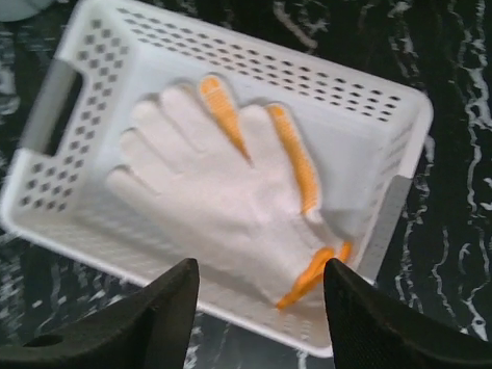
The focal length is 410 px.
The forward offset of the basket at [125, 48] from the gripper's fingertips along the gripper's pointing direction is 28.9 cm.
Right now, the white glove at [229, 183] is 23.4 cm from the gripper tips.
Centering the tool tip on the basket calls for a sideways translation of 13.5 cm to the left.
